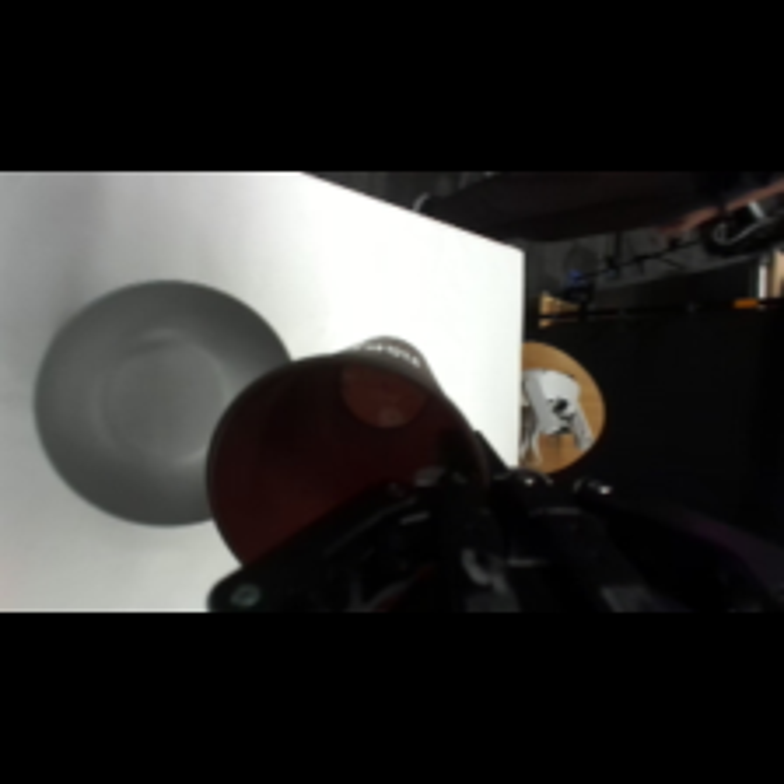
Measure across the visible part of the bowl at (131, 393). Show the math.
True span ~ 16.2 cm
Edge pixels: (95, 501), (201, 284)
Span in pixels = sqrt((201 - 95)**2 + (501 - 284)**2) = 242 px
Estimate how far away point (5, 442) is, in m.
0.285
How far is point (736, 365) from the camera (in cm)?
94.5
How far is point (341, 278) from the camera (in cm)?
43.8
